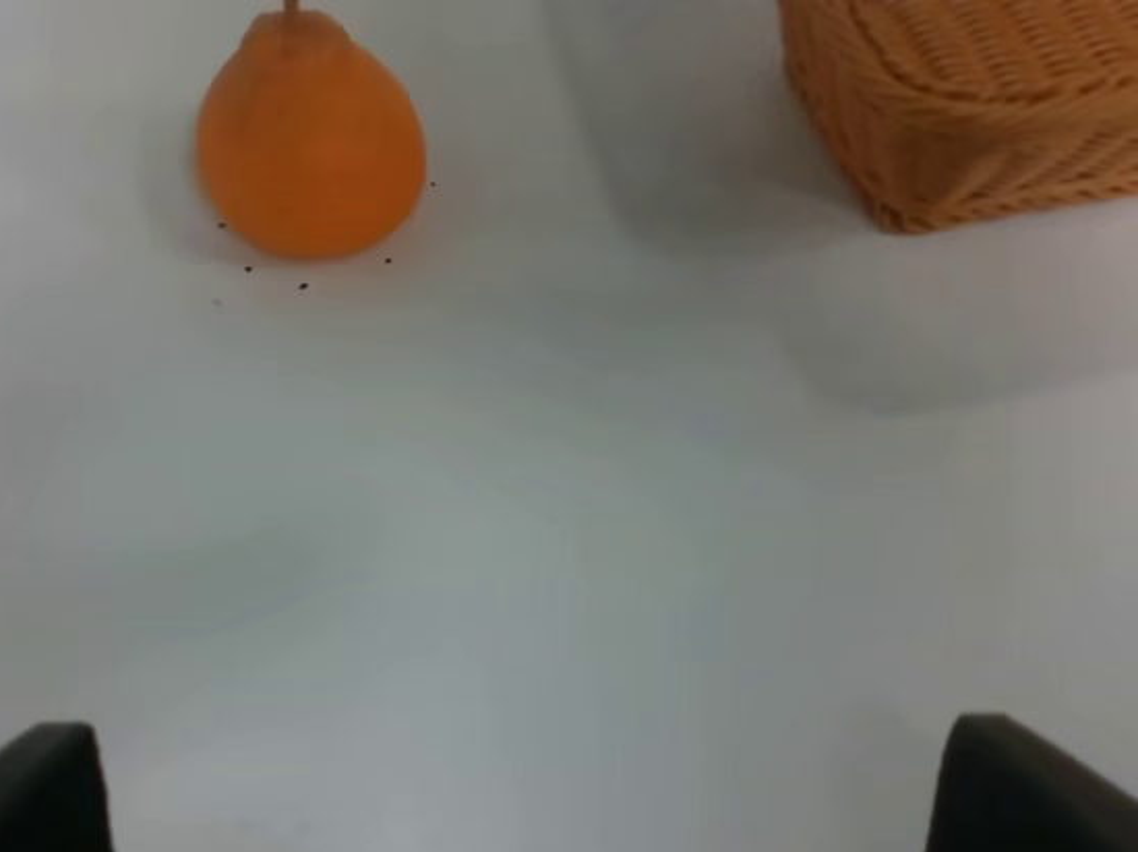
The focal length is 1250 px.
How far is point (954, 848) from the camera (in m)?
0.121
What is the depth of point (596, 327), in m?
0.456
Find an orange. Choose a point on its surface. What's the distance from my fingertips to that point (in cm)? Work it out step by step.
Where the fingertips would meet: pixel (521, 809), depth ≈ 12.4 cm
Orange: pixel (311, 137), depth ≈ 42.7 cm
Forward = object depth - fingertip depth = 42.7 - 12.4 = 30.3 cm
Right of the fingertips ≈ -6.3 cm
Down from the fingertips ≈ -15.4 cm
Total distance = √(forward² + right² + down²) = √(30.3² + (-6.3)² + (-15.4)²) = 34.6 cm
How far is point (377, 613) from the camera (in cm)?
39.8
